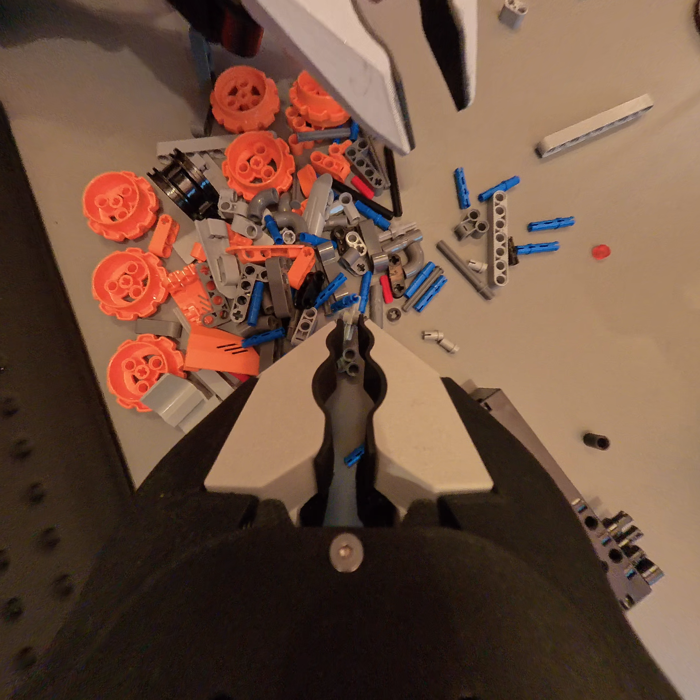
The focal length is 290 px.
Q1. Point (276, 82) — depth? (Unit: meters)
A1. About 0.18 m

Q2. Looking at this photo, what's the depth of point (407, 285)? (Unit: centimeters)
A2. About 17 cm

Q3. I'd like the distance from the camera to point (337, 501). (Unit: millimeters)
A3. About 154 mm

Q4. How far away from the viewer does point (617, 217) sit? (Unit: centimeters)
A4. About 17 cm

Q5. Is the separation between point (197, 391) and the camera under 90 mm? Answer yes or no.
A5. No

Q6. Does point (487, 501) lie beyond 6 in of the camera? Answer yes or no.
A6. No

